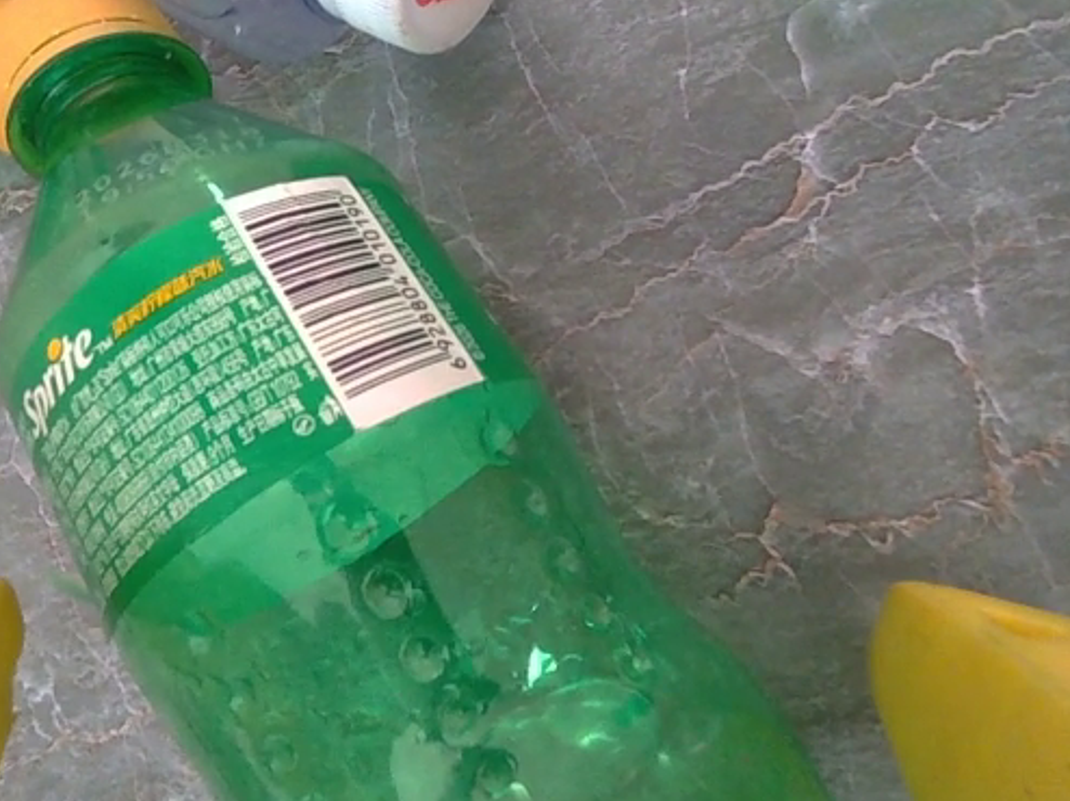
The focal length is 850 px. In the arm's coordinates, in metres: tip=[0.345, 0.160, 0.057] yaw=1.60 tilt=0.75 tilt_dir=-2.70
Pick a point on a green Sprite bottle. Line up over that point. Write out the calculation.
Green Sprite bottle: pixel (330, 507)
Spot straight below the gripper: (449, 623)
Offset right in the picture: about -0.007 m
Offset up in the picture: about 0.012 m
Picture right, in the arm's axes = (cos(yaw), sin(yaw)) = (cos(1.60), sin(1.60)) = (-0.029, 1.000)
Picture up, in the arm's axes = (-sin(yaw), cos(yaw)) = (-1.000, -0.029)
Move = offset right * picture right + offset up * picture up = -0.007 * (-0.029, 1.000) + 0.012 * (-1.000, -0.029) = (-0.012, -0.007) m
Goal = tip + move = (0.345, 0.160) + (-0.012, -0.007) = (0.333, 0.153) m
Length of the move = sqrt((-0.012)^2 + (-0.007)^2) = 0.014 m
Already lined up (within 0.02 m)? 0.014 < 0.02, so yes
